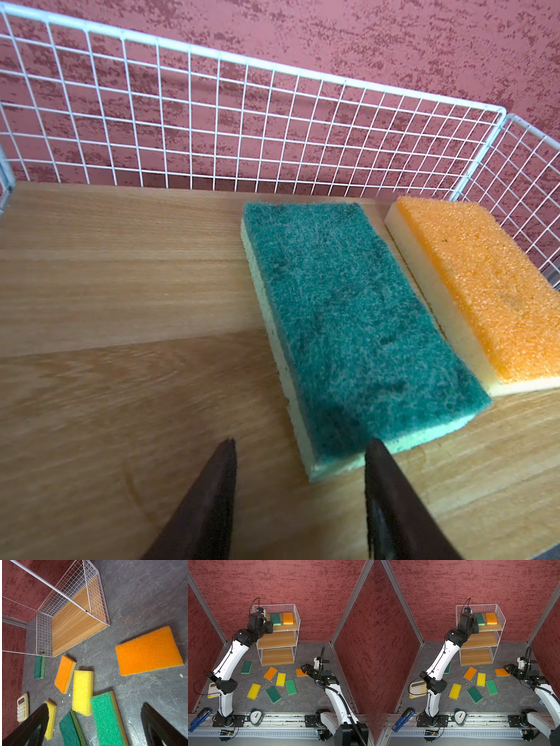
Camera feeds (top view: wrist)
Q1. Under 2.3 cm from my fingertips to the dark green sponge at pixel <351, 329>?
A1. no

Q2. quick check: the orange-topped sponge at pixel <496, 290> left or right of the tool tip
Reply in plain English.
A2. To center on the orange-topped sponge at pixel <496, 290>, the arm must translate right.

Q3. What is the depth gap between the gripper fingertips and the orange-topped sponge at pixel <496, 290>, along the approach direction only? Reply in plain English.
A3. The axial distance from the jaws to the orange-topped sponge at pixel <496, 290> is 7.9 cm.

